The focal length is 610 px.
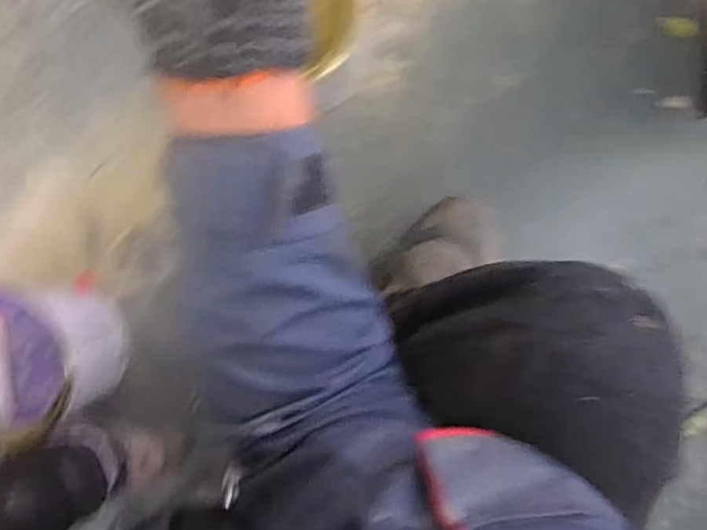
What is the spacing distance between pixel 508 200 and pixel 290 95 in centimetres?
49.7

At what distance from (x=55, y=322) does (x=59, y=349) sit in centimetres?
2.8

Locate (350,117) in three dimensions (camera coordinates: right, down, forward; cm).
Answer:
(-0.2, -16.9, 72.6)

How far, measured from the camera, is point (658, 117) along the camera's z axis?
0.709 m

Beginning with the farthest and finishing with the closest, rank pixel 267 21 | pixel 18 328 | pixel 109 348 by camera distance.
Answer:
1. pixel 109 348
2. pixel 18 328
3. pixel 267 21

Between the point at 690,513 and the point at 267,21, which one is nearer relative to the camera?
the point at 267,21

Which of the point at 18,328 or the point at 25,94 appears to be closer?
the point at 18,328

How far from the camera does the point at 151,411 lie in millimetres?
772

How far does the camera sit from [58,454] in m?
0.620

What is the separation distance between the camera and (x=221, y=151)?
0.881 ft

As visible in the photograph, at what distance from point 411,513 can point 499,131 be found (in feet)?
1.848

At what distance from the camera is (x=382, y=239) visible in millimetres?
732

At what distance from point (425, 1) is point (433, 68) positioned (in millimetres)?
72

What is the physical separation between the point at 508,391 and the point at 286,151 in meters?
0.145

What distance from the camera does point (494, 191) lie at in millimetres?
712

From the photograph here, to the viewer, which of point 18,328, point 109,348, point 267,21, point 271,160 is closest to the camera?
point 267,21

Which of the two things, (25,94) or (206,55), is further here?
(25,94)

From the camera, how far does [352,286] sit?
12.45 inches

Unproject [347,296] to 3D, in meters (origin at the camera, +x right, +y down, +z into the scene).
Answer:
(-0.003, 0.017, 0.314)

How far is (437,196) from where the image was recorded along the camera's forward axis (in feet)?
2.384

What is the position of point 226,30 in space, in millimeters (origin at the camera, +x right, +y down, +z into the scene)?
(-46, -84, 233)

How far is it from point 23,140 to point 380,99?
42.5 cm

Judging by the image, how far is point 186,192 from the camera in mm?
288
